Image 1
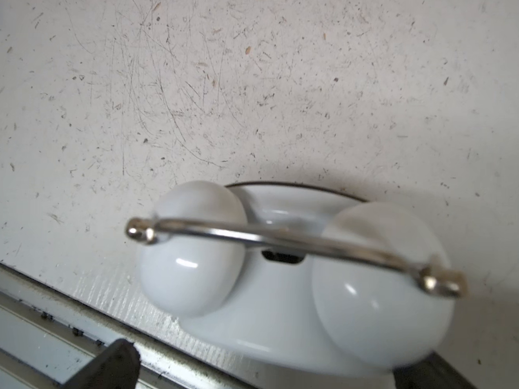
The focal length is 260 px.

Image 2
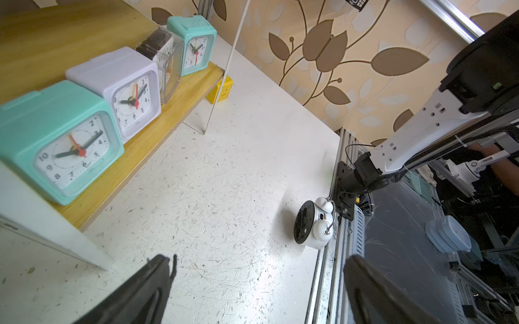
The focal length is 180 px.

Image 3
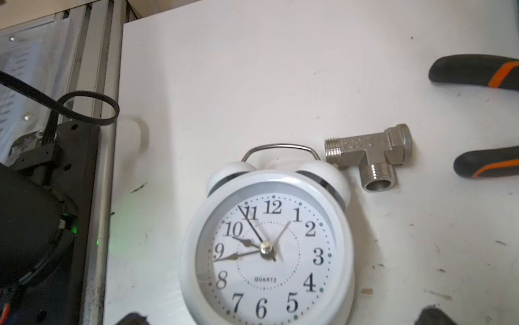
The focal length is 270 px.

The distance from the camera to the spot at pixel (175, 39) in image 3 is 30.3 cm.
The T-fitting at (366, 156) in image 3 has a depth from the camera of 17.2 cm.
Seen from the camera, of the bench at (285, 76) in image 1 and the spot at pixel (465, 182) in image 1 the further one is the bench at (285, 76) in image 1.
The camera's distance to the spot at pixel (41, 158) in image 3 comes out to 21.6 cm.
